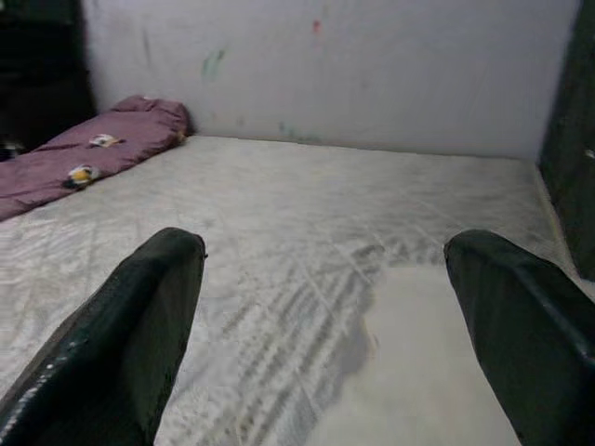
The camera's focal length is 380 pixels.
distance camera the point at (108, 236)
(Unit: mm)
about 867 mm
distance camera the point at (374, 359)
(Unit: mm)
about 355 mm
distance camera the point at (289, 396)
(Unit: mm)
about 478 mm
distance camera the point at (567, 69)
(Unit: mm)
about 923 mm
distance camera the point at (304, 341)
(Unit: mm)
about 557 mm
distance camera the point at (402, 206)
(Unit: mm)
about 904 mm
Say the depth of the point at (223, 205). (Unit: mm)
about 970 mm
